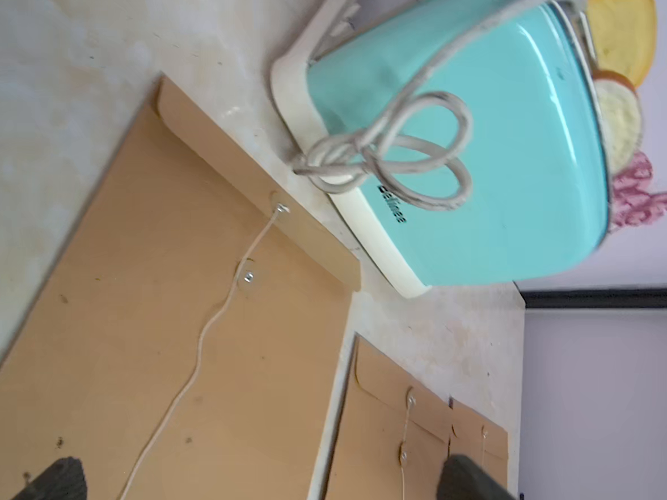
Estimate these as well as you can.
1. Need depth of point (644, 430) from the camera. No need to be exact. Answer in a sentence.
The depth is 759 mm.
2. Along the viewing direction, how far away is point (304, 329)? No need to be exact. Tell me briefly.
307 mm or so.
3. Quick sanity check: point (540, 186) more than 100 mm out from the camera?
Yep.
